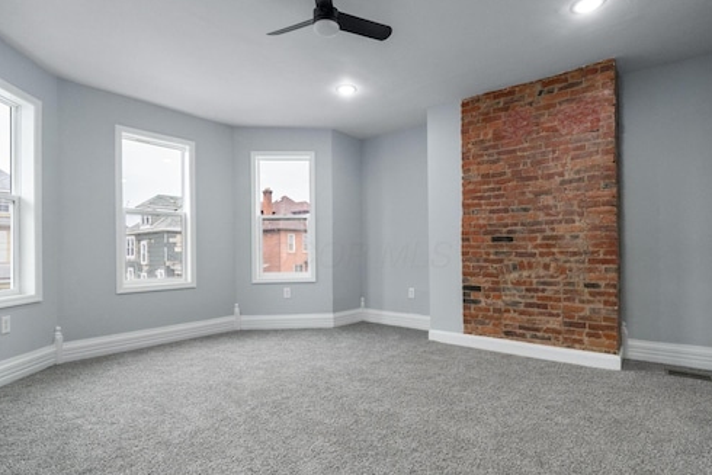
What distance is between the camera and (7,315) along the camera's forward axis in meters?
3.11

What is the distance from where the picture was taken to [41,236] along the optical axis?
11.4 ft

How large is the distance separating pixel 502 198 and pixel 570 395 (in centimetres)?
190

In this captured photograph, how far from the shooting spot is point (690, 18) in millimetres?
2735

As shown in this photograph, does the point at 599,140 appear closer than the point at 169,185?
Yes

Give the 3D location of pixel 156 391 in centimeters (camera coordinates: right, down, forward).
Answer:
(-142, 110, 282)

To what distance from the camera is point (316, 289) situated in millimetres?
5164

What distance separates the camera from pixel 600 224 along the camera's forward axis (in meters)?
3.33

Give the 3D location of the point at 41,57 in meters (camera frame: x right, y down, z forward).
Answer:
(-2.53, -1.44, 3.32)

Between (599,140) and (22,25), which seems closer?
(22,25)

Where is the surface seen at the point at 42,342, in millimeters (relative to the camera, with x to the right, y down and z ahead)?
(-2709, 911, 3463)

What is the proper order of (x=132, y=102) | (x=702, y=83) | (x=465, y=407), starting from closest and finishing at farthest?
(x=465, y=407) < (x=702, y=83) < (x=132, y=102)

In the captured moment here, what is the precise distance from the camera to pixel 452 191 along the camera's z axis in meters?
4.27

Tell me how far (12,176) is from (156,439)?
2703 millimetres

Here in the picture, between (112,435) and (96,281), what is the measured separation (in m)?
2.22

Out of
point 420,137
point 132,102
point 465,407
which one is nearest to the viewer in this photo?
point 465,407

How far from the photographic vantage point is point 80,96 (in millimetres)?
3862

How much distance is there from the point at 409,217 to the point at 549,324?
7.29 ft

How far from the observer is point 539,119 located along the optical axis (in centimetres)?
368

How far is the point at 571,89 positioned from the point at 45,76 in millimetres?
4560

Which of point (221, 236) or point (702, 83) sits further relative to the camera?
point (221, 236)

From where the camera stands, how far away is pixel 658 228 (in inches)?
133

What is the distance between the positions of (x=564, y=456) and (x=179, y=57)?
147 inches
